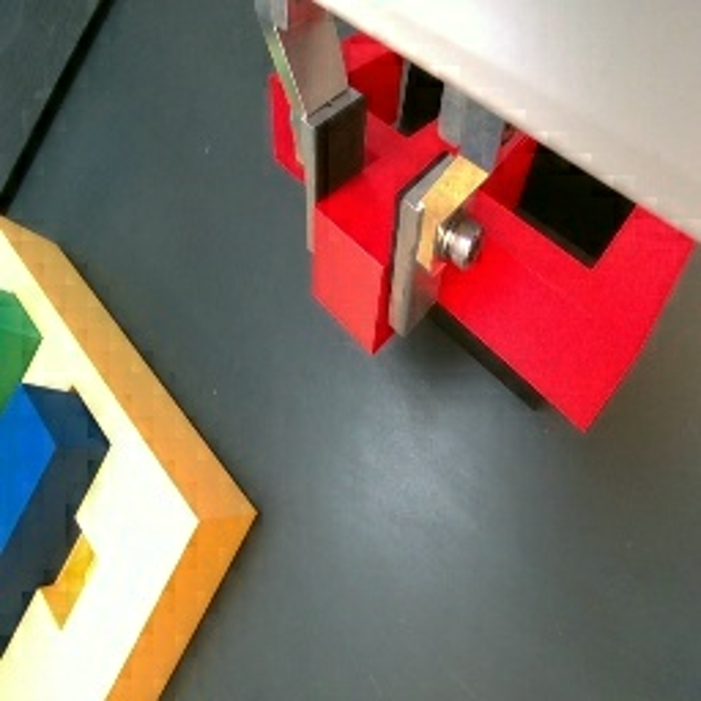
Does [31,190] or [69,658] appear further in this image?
[31,190]

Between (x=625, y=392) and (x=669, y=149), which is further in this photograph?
(x=625, y=392)

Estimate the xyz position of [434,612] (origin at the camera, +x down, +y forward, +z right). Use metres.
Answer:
(0.091, 0.201, 0.043)

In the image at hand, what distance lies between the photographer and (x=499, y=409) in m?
0.20

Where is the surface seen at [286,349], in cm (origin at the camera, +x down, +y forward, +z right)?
(-0.2, 24.8, -3.2)

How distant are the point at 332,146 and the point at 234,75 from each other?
0.621ft

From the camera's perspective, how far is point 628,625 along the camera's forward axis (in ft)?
0.57

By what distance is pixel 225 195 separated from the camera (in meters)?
0.28

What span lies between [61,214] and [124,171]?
6.3cm

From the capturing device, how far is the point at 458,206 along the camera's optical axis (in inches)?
4.69

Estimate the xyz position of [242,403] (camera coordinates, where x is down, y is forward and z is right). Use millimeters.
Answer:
(22, 252, -59)

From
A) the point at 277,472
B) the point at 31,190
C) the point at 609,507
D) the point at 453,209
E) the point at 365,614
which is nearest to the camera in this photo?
the point at 453,209

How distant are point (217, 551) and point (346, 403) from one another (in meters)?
0.09

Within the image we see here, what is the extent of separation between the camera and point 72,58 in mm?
358

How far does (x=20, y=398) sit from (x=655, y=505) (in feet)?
0.93

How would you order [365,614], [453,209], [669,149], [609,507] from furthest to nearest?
[365,614] → [609,507] → [453,209] → [669,149]

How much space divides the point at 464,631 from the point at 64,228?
34.6 cm

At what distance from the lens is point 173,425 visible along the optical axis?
239 millimetres

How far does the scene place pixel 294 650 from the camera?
0.722 feet

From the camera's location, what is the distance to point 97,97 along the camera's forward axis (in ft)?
1.11

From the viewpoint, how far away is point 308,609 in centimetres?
22.1

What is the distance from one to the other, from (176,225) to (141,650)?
0.635 feet

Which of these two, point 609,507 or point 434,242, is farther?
point 609,507
